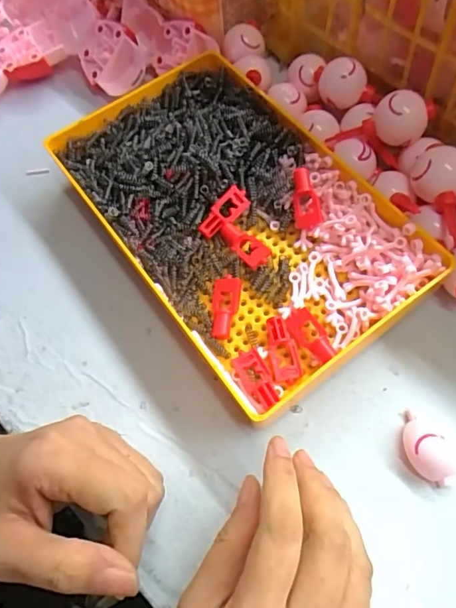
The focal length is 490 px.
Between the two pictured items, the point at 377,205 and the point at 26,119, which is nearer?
the point at 377,205

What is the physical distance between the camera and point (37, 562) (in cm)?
20.2

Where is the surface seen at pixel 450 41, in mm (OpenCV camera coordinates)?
(138, -163, 289)

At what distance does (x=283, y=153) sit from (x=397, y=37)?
10.7cm

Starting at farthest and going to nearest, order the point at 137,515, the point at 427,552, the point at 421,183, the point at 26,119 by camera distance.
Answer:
the point at 26,119 → the point at 421,183 → the point at 427,552 → the point at 137,515

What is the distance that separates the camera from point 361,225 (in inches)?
11.89

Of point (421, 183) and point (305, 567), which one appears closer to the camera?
point (305, 567)

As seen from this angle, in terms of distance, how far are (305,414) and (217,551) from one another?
9.1 cm

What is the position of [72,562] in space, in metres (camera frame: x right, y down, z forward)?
(-0.062, 0.103, 0.202)

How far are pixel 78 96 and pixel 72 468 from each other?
328 mm

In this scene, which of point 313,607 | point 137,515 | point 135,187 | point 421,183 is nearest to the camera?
point 313,607

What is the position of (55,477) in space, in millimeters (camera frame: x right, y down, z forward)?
(-73, 73, 212)

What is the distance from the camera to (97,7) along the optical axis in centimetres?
42.7

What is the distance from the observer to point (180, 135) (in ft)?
1.085

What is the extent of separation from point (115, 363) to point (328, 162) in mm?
189

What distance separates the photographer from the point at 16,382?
308mm

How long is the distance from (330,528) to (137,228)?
0.205m

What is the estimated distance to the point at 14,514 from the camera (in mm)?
218

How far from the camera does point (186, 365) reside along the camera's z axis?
304 millimetres

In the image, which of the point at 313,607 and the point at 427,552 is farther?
the point at 427,552

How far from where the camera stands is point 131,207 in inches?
12.44

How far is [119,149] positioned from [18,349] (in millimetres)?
151

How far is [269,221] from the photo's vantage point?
0.323 metres
